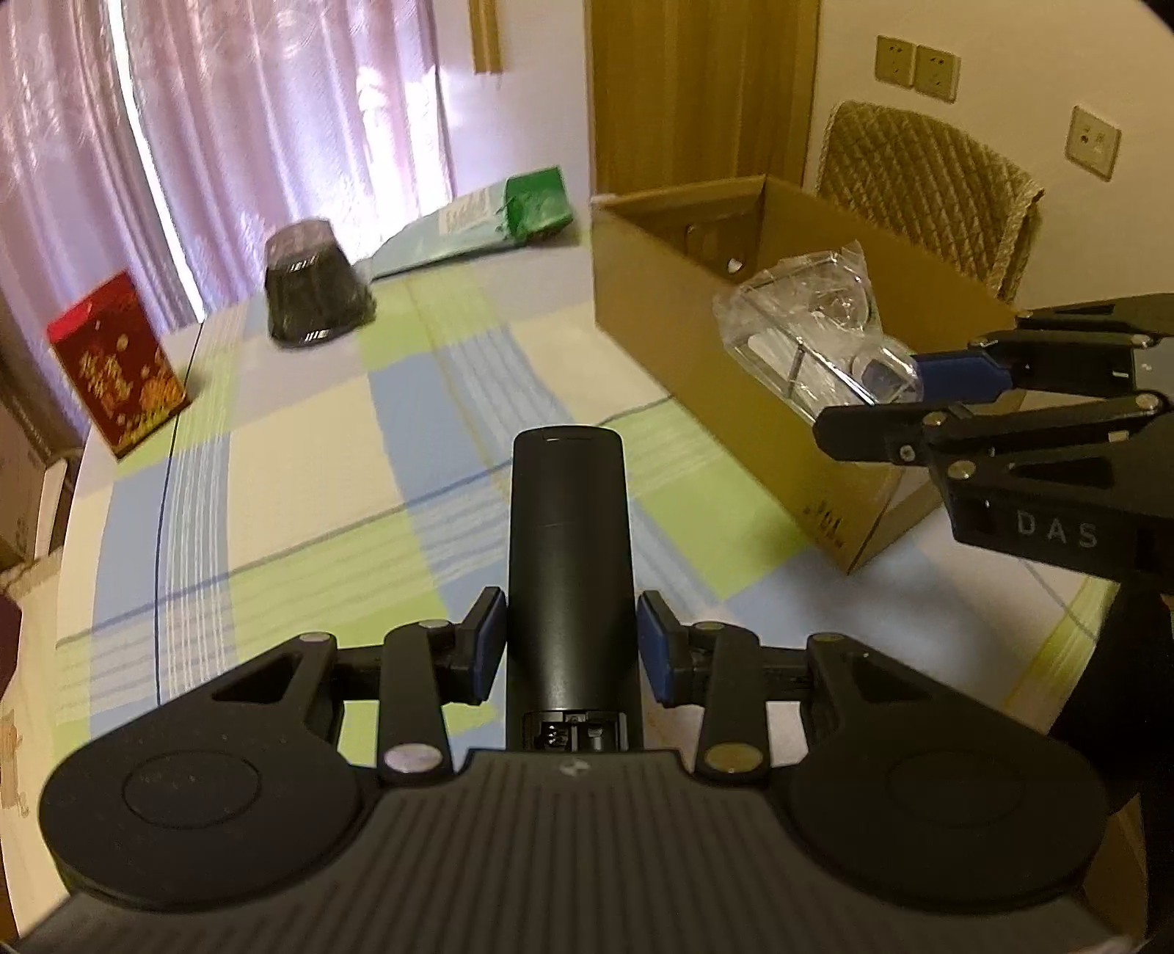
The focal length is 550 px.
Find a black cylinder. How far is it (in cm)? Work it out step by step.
Location: (569, 544)
Opposite edges: (508, 589), (633, 589)
Span in pixels = 633 − 508 = 125 px
Real span ≈ 3.6 cm
Depth = focal length × real span ÷ span in pixels = 550 × 3.6 ÷ 125 = 15.8 cm
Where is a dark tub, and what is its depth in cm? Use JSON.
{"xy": [316, 294], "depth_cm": 50.6}
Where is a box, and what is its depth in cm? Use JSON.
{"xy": [683, 323], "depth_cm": 37.8}
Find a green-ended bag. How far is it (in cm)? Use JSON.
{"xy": [478, 221], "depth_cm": 62.5}
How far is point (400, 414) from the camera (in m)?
0.442
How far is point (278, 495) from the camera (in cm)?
38.5
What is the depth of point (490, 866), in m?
0.043
